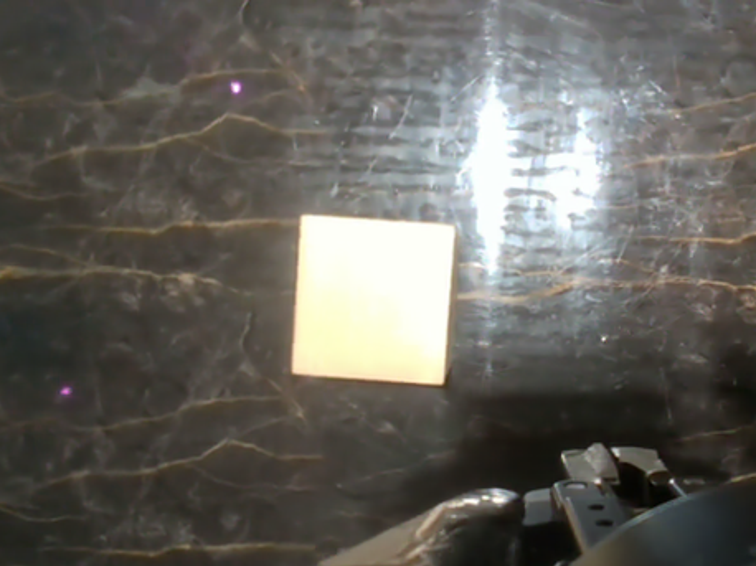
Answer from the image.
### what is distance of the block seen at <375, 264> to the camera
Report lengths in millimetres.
Roughly 277 millimetres

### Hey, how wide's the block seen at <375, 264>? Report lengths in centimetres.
Roughly 5.8 centimetres

